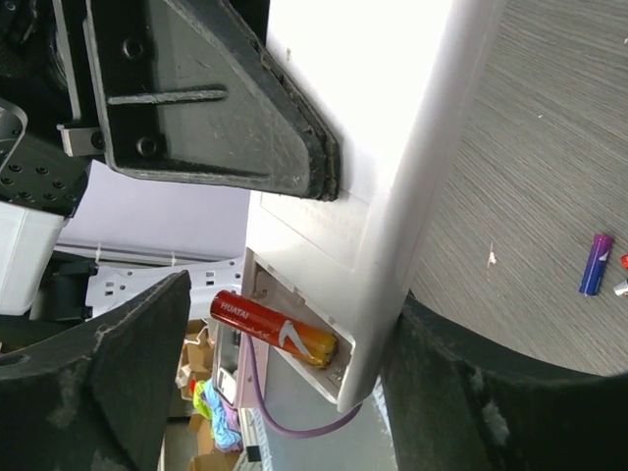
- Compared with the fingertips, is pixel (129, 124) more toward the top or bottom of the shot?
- Top.
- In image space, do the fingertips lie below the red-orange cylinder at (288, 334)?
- No.
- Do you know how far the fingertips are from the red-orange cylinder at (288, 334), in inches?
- 1.1 in.
